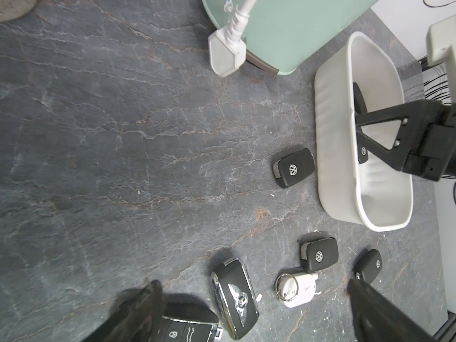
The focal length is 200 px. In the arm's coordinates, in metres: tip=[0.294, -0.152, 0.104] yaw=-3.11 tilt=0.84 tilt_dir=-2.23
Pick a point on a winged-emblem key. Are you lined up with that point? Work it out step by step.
Winged-emblem key: pixel (235, 299)
Where the gripper would land, going straight down: (191, 251)
Error right in the image ≈ 0.034 m
Error up in the image ≈ -0.039 m
Image right, in the arm's axes = (cos(yaw), sin(yaw)) = (cos(-3.11), sin(-3.11)) = (-1.000, -0.032)
Image up, in the arm's axes = (-sin(yaw), cos(yaw)) = (0.032, -1.000)
Move = error right × image right + error up × image up = 0.034 × (-1.000, -0.032) + (-0.039) × (0.032, -1.000) = (-0.035, 0.038) m
Goal = tip + move = (0.294, -0.152) + (-0.035, 0.038) = (0.259, -0.114) m
Distance to move = √((-0.035)² + 0.038²) = 0.052 m
Lined up (within 0.02 m)? 0.052 ≥ 0.02, so no
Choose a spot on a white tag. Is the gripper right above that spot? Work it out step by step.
White tag: pixel (295, 288)
Where the gripper would land, going straight down: (191, 251)
Error right in the image ≈ 0.114 m
Error up in the image ≈ -0.050 m
Image right, in the arm's axes = (cos(yaw), sin(yaw)) = (cos(-3.11), sin(-3.11)) = (-1.000, -0.032)
Image up, in the arm's axes = (-sin(yaw), cos(yaw)) = (0.032, -1.000)
Move = error right × image right + error up × image up = 0.114 × (-1.000, -0.032) + (-0.050) × (0.032, -1.000) = (-0.116, 0.046) m
Goal = tip + move = (0.294, -0.152) + (-0.116, 0.046) = (0.178, -0.106) m
Distance to move = √((-0.116)² + 0.046²) = 0.125 m
Lined up (within 0.02 m)? 0.125 ≥ 0.02, so no
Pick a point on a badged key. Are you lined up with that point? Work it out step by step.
Badged key: pixel (293, 170)
Where the gripper would land, going straight down: (191, 251)
Error right in the image ≈ 0.111 m
Error up in the image ≈ 0.077 m
Image right, in the arm's axes = (cos(yaw), sin(yaw)) = (cos(-3.11), sin(-3.11)) = (-1.000, -0.032)
Image up, in the arm's axes = (-sin(yaw), cos(yaw)) = (0.032, -1.000)
Move = error right × image right + error up × image up = 0.111 × (-1.000, -0.032) + 0.077 × (0.032, -1.000) = (-0.109, -0.081) m
Goal = tip + move = (0.294, -0.152) + (-0.109, -0.081) = (0.185, -0.233) m
Distance to move = √((-0.109)² + (-0.081)²) = 0.136 m
Lined up (within 0.02 m)? 0.136 ≥ 0.02, so no
